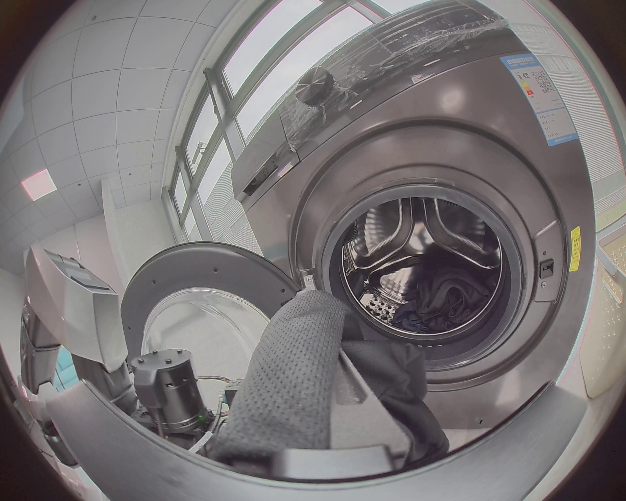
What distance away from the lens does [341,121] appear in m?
0.186

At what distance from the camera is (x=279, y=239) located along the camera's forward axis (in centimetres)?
34.5

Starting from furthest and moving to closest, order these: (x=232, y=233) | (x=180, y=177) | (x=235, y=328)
(x=180, y=177), (x=232, y=233), (x=235, y=328)

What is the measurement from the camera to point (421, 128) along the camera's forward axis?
0.469 feet

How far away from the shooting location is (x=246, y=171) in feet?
1.064

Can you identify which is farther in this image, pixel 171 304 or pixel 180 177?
pixel 180 177

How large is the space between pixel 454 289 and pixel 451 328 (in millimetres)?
77

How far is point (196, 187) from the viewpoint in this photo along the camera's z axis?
6.693 ft

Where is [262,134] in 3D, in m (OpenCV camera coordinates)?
(-0.097, -0.219, 0.274)

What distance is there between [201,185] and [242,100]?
1278 millimetres

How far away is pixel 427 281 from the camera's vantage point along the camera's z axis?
324 millimetres

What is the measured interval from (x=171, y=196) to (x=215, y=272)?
12.210ft

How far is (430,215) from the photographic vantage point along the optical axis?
388 mm

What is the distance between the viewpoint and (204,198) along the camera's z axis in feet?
6.686

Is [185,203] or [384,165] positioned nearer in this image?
[384,165]

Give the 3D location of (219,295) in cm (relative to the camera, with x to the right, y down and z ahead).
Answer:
(-17.3, 8.3, 28.0)

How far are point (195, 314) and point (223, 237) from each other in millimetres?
1993
